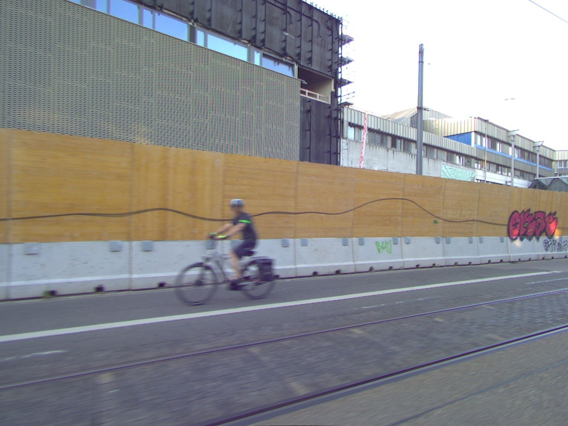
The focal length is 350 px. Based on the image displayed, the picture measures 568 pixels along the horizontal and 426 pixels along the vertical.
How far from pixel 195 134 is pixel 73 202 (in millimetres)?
17813

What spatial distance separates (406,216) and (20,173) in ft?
33.3

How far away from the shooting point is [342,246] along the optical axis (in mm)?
10163

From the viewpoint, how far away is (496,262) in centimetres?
1277

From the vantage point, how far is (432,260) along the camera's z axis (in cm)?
1183

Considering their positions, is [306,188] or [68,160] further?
[306,188]

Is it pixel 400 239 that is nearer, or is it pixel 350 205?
pixel 350 205

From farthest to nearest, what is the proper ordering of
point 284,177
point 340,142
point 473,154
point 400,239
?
point 473,154
point 340,142
point 400,239
point 284,177

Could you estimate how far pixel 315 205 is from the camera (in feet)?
32.0

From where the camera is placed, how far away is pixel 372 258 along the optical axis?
1061 cm

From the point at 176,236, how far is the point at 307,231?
3.50 meters

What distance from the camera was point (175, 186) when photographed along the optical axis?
794cm

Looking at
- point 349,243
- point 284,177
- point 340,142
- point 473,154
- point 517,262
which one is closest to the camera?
point 284,177

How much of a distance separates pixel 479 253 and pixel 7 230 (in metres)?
14.2

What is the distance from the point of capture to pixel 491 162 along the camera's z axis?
54.0m

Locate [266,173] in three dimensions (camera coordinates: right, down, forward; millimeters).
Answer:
(-445, -963, 8994)

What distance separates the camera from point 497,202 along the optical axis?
1376 cm

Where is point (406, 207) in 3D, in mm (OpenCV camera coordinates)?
(4076, -183, 11429)

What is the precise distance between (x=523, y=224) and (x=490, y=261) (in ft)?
9.74

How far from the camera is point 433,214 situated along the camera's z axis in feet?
39.6

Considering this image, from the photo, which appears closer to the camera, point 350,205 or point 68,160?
point 68,160

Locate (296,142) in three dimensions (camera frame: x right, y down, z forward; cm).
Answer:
(109, -570, 2936)

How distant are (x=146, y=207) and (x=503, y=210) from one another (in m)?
13.5
